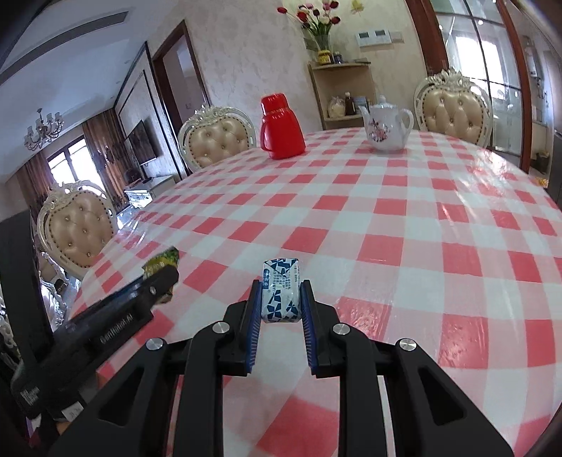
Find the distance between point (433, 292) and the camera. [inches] The camera is 7.1 inches from point (433, 292).
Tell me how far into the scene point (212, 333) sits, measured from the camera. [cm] Point (212, 333) sits about 7.2 centimeters away.
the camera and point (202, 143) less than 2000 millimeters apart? Yes.
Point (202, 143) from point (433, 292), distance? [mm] Approximately 1440 millimeters.
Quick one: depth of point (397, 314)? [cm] Point (397, 314) sits about 17.6 centimeters away.
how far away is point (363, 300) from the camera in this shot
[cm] Approximately 20.3 centimeters.
